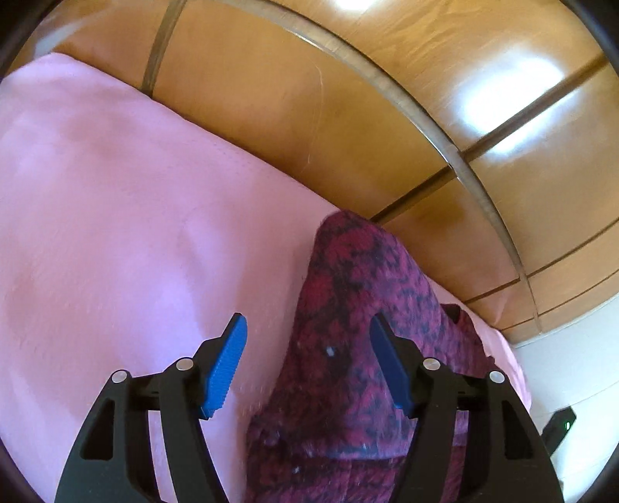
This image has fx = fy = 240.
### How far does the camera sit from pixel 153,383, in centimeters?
Depth: 6.4 centimeters.

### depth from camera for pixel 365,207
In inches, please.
Close to 12.8 inches.

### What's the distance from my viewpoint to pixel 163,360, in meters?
0.122 meters from the camera.

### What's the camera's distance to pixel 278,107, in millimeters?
228 millimeters or so.

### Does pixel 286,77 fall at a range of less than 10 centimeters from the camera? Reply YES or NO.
NO

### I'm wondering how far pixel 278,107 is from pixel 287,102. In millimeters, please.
roughly 12 millimeters

